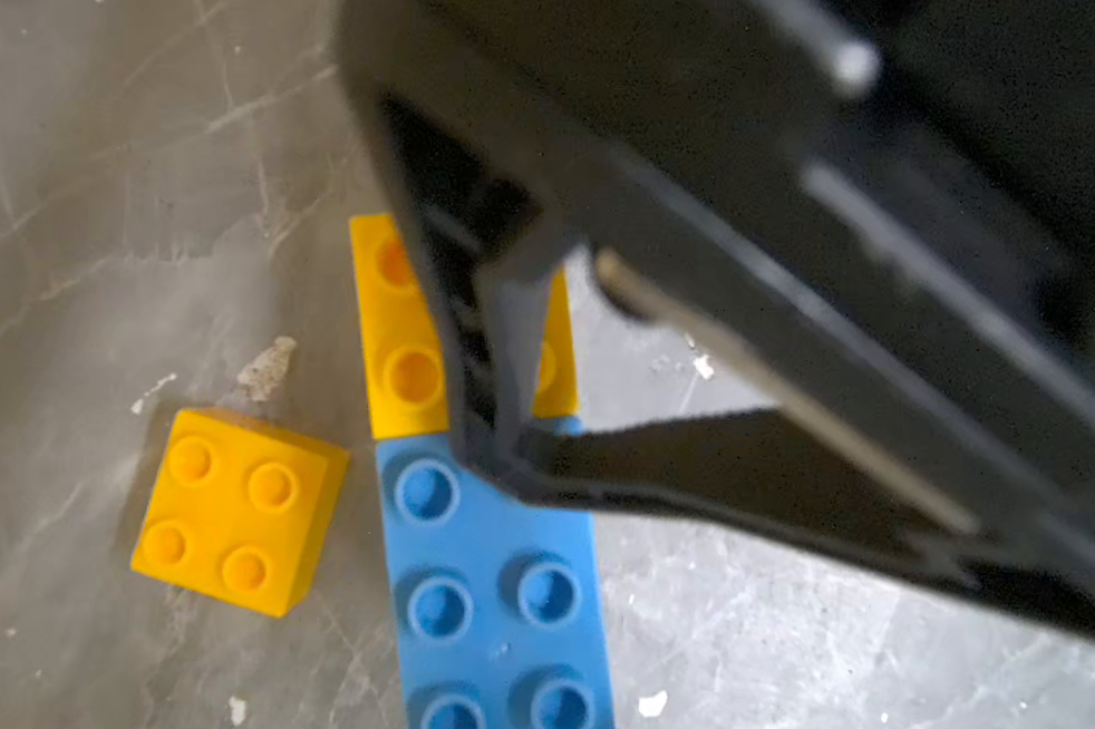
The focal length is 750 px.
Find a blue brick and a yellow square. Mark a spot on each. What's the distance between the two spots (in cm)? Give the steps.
Blue brick: pixel (504, 669), depth ~ 10.9 cm
Yellow square: pixel (244, 497), depth ~ 14.7 cm
Offset across the image ~ 5.7 cm
Depth offset = 14.7 - 10.9 = 3.8 cm
Distance = sqrt(offset across the image**2 + depth offset**2) = sqrt(5.7**2 + 3.8**2) = 6.9 cm
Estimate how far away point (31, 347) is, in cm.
16.5
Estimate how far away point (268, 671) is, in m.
0.17
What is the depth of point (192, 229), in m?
0.17
